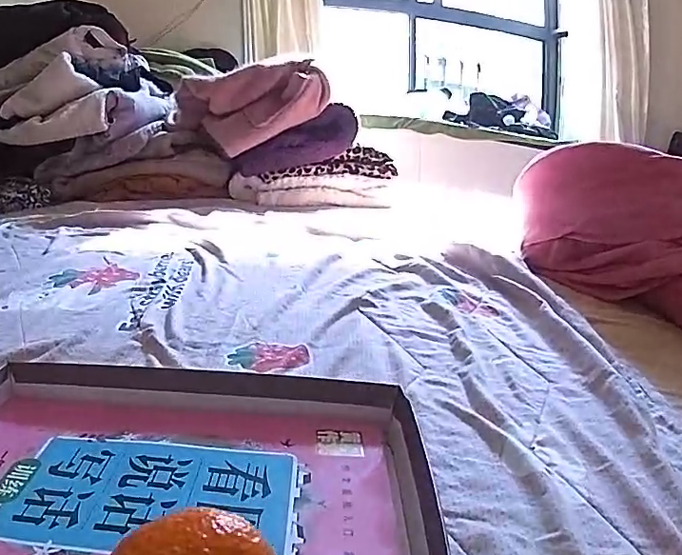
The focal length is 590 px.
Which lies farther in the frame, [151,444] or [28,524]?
[151,444]

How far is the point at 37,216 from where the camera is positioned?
3.440 feet

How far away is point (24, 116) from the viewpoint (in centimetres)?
126.4

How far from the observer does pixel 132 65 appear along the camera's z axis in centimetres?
151.2

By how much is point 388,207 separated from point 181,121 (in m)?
0.559

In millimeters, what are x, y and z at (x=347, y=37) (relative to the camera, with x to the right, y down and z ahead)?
(113, -1455, 3341)

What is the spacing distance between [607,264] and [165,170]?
3.208 feet

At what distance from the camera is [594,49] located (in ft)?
8.998

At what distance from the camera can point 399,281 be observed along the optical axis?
726 millimetres

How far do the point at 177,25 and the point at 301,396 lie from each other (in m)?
2.704

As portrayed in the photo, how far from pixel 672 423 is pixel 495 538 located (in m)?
0.273

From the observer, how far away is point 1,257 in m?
0.762

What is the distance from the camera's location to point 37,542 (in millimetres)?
247

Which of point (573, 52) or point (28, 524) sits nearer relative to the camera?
point (28, 524)

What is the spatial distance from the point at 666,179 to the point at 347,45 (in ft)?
9.361

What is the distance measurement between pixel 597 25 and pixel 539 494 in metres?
3.027

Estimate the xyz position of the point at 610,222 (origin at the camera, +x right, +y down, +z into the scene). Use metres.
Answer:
(0.412, -0.106, 0.827)

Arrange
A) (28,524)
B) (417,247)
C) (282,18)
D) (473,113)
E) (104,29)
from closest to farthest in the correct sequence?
(28,524) < (417,247) < (104,29) < (282,18) < (473,113)

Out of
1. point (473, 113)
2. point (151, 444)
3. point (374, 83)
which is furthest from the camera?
point (374, 83)

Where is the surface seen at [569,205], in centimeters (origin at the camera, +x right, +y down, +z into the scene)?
(36.4, -13.0, 87.9)

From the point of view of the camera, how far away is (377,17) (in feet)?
11.000

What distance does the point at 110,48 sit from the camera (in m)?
1.420

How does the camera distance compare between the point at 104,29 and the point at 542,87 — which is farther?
the point at 542,87
